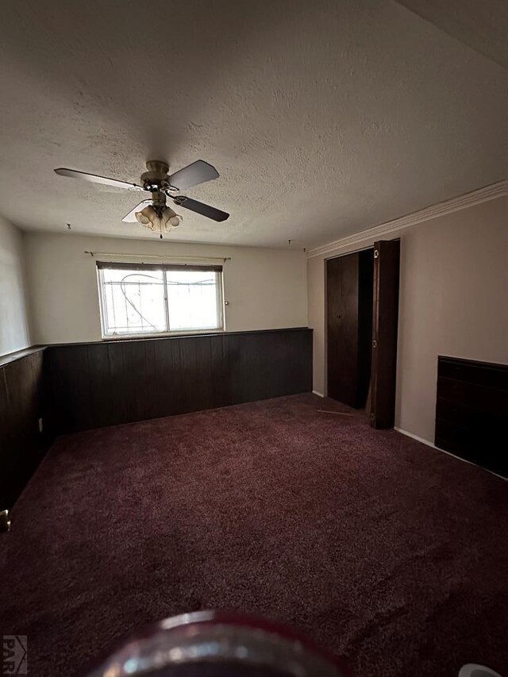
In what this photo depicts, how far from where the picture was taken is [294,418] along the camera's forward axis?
3.56 m

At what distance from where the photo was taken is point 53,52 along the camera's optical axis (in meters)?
0.98

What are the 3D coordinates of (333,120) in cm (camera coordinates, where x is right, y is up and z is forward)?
(39, 106, 137)

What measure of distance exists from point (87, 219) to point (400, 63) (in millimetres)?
2749

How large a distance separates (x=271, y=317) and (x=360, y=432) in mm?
2079

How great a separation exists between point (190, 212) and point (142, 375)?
2068mm

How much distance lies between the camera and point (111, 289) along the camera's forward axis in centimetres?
353

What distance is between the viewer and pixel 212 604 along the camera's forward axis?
1.30 metres

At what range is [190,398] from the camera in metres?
3.86

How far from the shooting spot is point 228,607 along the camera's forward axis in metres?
1.31

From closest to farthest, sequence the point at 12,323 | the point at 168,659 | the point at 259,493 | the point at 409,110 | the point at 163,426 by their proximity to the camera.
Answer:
the point at 168,659
the point at 409,110
the point at 259,493
the point at 12,323
the point at 163,426

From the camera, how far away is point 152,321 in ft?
12.3

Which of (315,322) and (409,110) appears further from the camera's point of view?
(315,322)

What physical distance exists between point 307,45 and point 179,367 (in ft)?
10.9

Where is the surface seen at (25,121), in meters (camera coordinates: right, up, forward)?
(-1.07, 1.02, 1.32)

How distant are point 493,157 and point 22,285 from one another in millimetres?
4137

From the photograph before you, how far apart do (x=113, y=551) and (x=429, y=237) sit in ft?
11.4

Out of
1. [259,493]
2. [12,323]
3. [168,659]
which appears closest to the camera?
[168,659]

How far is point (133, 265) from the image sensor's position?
355cm

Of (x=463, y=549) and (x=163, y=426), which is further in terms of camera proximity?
(x=163, y=426)

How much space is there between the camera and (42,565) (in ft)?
5.03

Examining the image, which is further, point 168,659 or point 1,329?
point 1,329

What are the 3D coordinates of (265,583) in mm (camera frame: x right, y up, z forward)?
(57, -1214, 1401)
